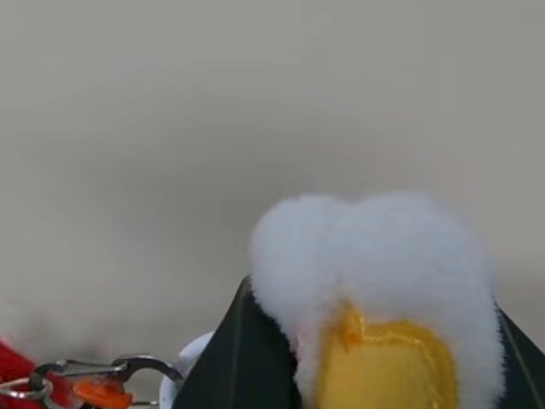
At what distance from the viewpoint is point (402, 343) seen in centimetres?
6.3

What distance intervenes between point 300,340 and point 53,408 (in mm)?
100

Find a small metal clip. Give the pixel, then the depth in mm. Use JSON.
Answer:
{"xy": [42, 372], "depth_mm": 148}

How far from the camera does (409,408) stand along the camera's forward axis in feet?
0.20

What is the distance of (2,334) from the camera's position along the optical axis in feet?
0.53

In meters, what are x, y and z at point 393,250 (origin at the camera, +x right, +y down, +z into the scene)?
(0.015, 0.006, 0.068)

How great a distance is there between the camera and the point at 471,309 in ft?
0.22

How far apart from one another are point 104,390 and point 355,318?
9.7cm

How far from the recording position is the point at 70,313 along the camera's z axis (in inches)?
6.31

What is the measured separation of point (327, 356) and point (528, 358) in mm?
26

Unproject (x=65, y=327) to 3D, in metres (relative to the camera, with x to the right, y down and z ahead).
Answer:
(-0.056, 0.034, 0.159)

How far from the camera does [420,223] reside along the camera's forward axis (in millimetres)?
72

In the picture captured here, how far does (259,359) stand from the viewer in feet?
0.23

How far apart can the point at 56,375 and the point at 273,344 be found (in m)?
0.10

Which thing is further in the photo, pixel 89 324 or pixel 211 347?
pixel 89 324

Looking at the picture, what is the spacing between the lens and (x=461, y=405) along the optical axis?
0.06m

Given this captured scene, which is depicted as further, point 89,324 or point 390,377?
point 89,324
